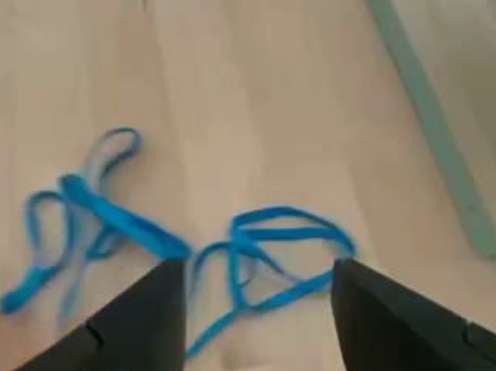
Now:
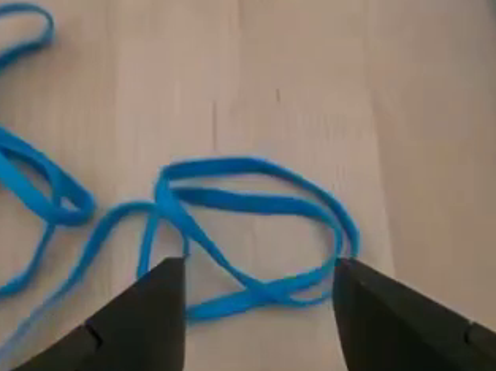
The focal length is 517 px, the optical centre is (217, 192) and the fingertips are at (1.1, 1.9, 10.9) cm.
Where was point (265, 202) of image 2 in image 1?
[296, 232]
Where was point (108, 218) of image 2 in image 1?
[202, 253]
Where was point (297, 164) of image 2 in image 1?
[308, 206]
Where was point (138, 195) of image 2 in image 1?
[219, 237]
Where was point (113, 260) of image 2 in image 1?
[210, 279]
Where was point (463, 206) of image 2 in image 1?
[411, 219]
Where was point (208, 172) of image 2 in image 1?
[259, 218]
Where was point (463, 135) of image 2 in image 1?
[402, 176]
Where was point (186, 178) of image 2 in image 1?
[246, 223]
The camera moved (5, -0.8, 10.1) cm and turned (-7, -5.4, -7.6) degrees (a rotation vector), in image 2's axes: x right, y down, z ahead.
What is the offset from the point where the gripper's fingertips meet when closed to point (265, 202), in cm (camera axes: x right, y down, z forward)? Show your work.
In image 1: (296, 232)
Lens distortion: small
Without the rotation = (296, 232) rotated by (7, 5.4, 7.6) degrees = (344, 183)
Parallax in x = 344 - 265 = 79 px
Pixels from centre = 344 - 217 = 127 px
Depth = (focal length * move right - pixels from centre * move ahead) / parallax = (517 * 5 - 127 * 10.1) / 79 = (2585 - 1282.7) / 79 = 1302.3 / 79 = 16.5 cm
Right of the camera = (x - centre x) * depth / focal length = (265 - 217) * 16.5 / 517 = 1.5 cm
Down from the camera = (y - centre y) * depth / focal length = (202 - 192) * 16.5 / 517 = 0.3 cm
Offset = (right, down, depth) - fingertips = (1.5, 0.3, 16.5) - (1.1, 1.9, 10.9) = (0.4, -1.6, 5.6) cm
Between the fingers? no
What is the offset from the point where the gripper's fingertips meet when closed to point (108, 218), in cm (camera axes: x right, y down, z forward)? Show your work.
In image 1: (202, 253)
Lens distortion: small
Without the rotation = (202, 253) rotated by (7, 5.4, 7.6) degrees = (247, 190)
Parallax in x = 247 - 108 = 139 px
Pixels from centre = 247 - 217 = 30 px
Depth = (focal length * move right - pixels from centre * move ahead) / parallax = (517 * 5 - 30 * 10.1) / 139 = (2585 - 303) / 139 = 2282 / 139 = 16.4 cm
Right of the camera = (x - centre x) * depth / focal length = (108 - 217) * 16.4 / 517 = -3.5 cm
Down from the camera = (y - centre y) * depth / focal length = (218 - 192) * 16.4 / 517 = 0.8 cm
Offset = (right, down, depth) - fingertips = (-3.5, 0.8, 16.4) - (1.1, 1.9, 10.9) = (-4.6, -1.1, 5.5) cm
Between the fingers? no
